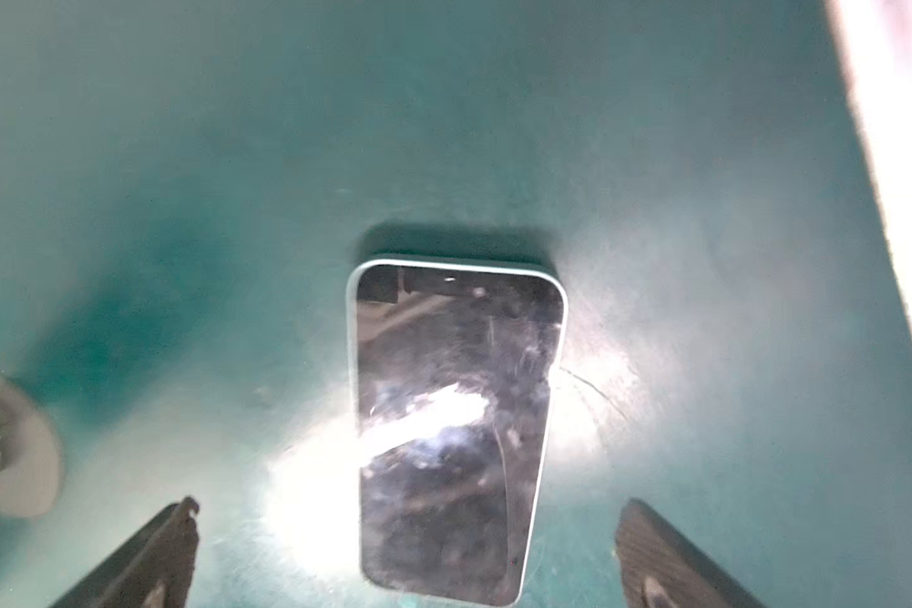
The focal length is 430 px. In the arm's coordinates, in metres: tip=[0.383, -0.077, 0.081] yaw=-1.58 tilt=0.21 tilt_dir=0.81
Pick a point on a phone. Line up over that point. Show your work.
Phone: pixel (455, 328)
Where the gripper would land: (430, 369)
Error right in the image ≈ 0.009 m
Error up in the image ≈ 0.016 m
Image right, in the arm's axes = (cos(yaw), sin(yaw)) = (cos(-1.58), sin(-1.58)) = (-0.009, -1.000)
Image up, in the arm's axes = (-sin(yaw), cos(yaw)) = (1.000, -0.009)
Move = error right × image right + error up × image up = 0.009 × (-0.009, -1.000) + 0.016 × (1.000, -0.009) = (0.016, -0.009) m
Goal = tip + move = (0.383, -0.077) + (0.016, -0.009) = (0.399, -0.086) m
Length of the move = √(0.016² + (-0.009)²) = 0.018 m
Lined up before moving (within 0.02 m)? 0.018 < 0.02, so yes
